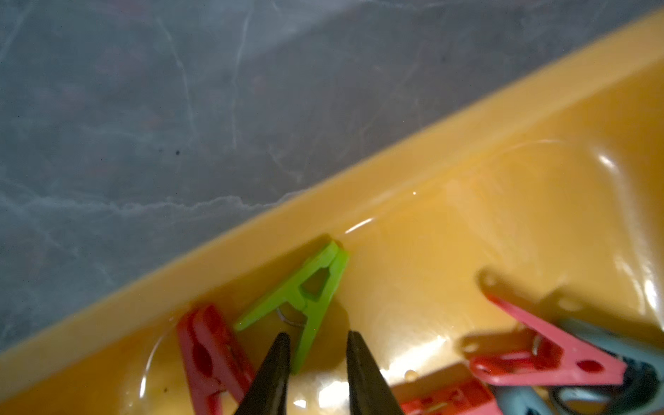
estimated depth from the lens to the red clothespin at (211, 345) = 3.3 inches
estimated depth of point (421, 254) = 3.9 inches
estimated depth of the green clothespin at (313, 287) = 3.7 inches
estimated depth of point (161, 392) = 3.7 inches
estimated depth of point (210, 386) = 3.4 inches
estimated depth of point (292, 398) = 3.8 inches
